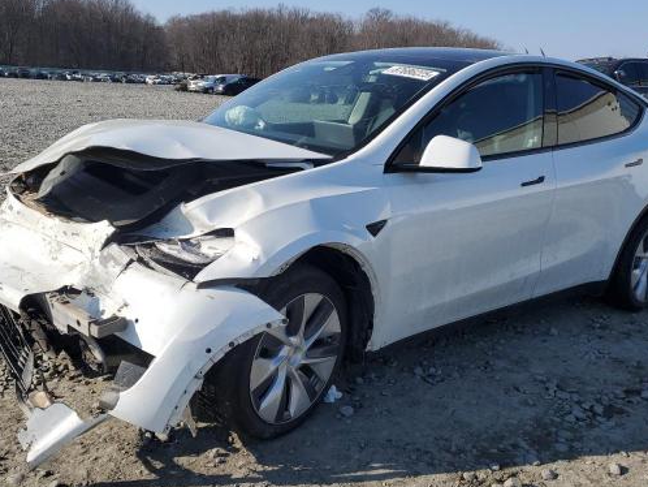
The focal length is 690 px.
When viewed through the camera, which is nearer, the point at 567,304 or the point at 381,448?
the point at 381,448

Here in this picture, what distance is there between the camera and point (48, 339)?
305cm

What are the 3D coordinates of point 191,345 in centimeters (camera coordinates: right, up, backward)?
(-48, -37, -250)

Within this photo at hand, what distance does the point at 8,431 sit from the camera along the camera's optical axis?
306 cm

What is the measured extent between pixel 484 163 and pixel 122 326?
6.76 ft

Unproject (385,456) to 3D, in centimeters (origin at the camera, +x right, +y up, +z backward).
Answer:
(27, -93, -300)

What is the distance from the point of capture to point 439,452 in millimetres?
3063

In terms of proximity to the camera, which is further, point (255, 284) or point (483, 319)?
point (483, 319)

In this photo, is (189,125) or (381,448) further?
(189,125)

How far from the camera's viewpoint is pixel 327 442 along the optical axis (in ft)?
10.1

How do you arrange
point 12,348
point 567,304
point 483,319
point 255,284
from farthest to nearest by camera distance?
point 567,304, point 483,319, point 12,348, point 255,284

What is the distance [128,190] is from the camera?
10.4ft

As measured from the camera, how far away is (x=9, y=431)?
3056mm

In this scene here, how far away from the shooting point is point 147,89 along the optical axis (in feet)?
176

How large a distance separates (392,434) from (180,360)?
1179 millimetres

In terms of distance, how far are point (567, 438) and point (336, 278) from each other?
1.34 m

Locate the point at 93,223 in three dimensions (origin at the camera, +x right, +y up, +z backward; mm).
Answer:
(-992, 87, -2957)

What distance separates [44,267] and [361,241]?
4.58 ft

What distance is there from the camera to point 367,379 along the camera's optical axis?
12.1 ft

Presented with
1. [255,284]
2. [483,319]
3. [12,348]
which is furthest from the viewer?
[483,319]

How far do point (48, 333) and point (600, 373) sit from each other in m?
2.98

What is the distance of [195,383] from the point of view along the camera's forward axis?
251 centimetres

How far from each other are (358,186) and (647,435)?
1.84 metres
